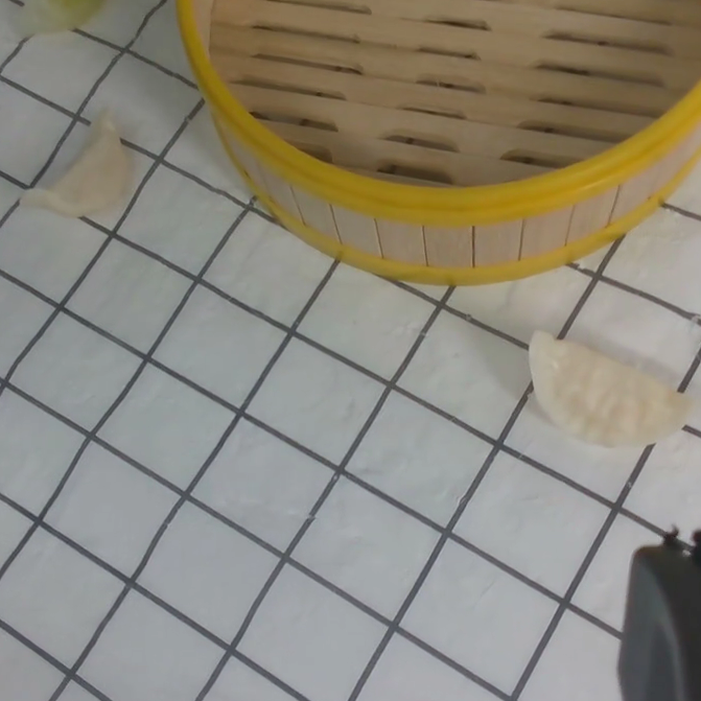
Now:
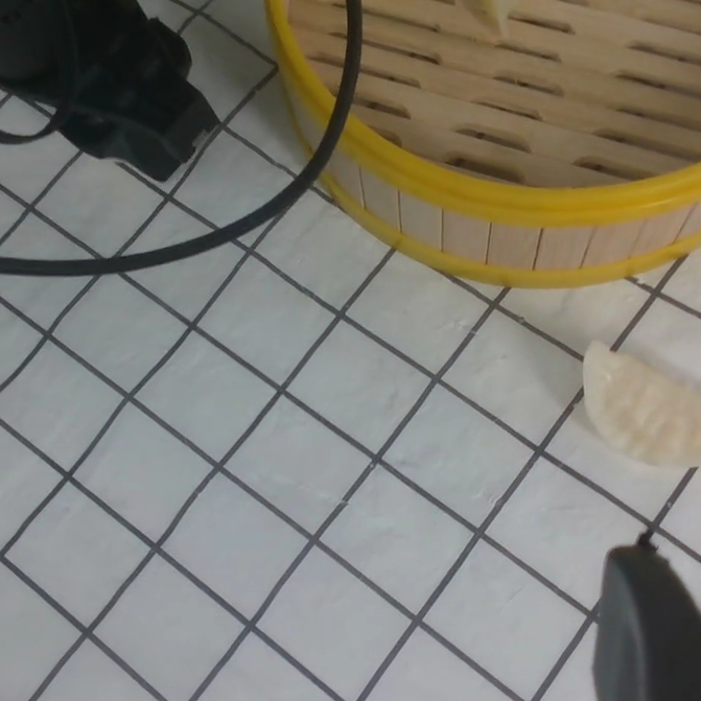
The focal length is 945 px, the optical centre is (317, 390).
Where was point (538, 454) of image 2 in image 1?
[497, 448]
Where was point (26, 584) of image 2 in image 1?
[7, 632]
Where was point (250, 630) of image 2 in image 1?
[230, 654]
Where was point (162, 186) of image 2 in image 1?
[104, 223]
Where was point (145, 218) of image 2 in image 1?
[91, 257]
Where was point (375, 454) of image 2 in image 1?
[338, 466]
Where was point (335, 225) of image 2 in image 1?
[279, 243]
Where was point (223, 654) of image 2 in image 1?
[205, 681]
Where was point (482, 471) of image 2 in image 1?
[444, 471]
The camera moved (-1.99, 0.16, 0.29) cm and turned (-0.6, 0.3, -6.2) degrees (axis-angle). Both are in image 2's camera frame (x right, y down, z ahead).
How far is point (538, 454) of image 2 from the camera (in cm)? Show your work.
In image 1: (497, 448)
Lens distortion: small
With the camera's turn undone = (497, 448) rotated by (0.6, -0.3, 6.2) degrees = (485, 457)
Disparity in x = 485 - 538 = -53 px
Pixels from centre = 485 - 317 = 168 px
Depth = (focal length * move right - pixels from centre * move ahead) / disparity = (945 * (-1.99) - 168 * 0.29) / (-53) = (-1880.55 - 48.72) / (-53) = -1929.27 / (-53) = 36.4 cm
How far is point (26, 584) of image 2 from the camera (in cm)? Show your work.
In image 1: (7, 632)
Lens distortion: small
With the camera's turn undone = (7, 632) rotated by (0.6, -0.3, 6.2) degrees = (-22, 587)
Disparity in x = -22 - 26 = -48 px
Pixels from centre = -22 - 317 = -339 px
Depth = (focal length * move right - pixels from centre * move ahead) / disparity = (945 * (-1.99) - (-339) * 0.29) / (-48) = (-1880.55 - (-98.31)) / (-48) = -1782.24 / (-48) = 37.1 cm
